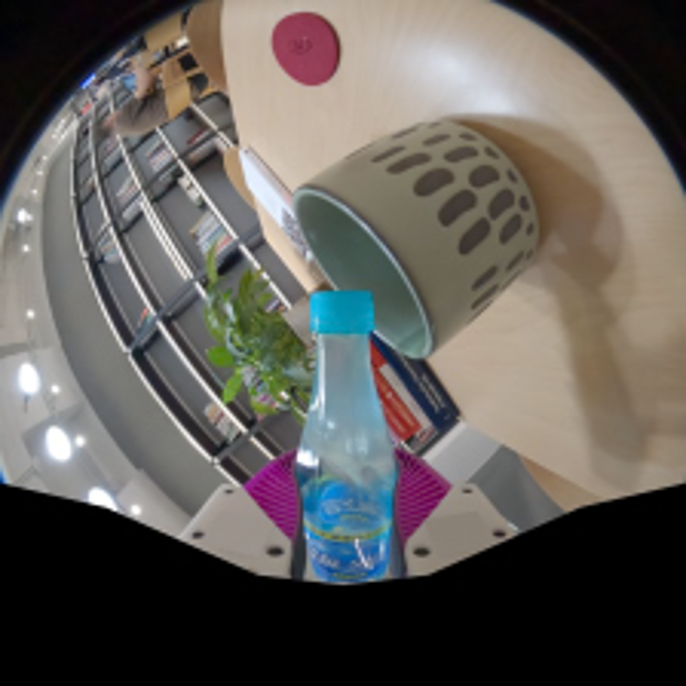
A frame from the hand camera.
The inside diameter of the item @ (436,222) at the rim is 0.089 m.
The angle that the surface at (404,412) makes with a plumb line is 10°.
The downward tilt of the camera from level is 5°.
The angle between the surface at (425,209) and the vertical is 3°.
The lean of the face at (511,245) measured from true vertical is 3°.
